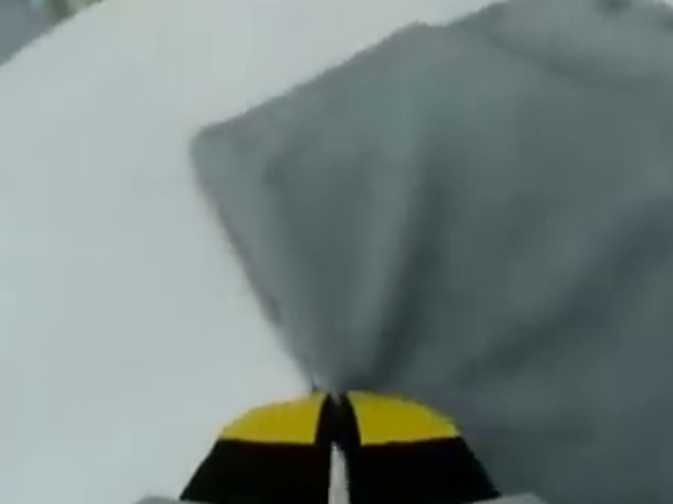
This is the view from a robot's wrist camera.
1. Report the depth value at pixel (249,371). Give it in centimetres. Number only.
15.5
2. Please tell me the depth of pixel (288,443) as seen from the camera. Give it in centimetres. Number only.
8.7
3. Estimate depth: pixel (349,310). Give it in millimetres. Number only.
147
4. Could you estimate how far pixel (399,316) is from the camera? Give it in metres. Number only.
0.142
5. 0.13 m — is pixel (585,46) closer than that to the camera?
No.
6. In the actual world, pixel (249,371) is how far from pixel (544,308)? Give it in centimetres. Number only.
10.5
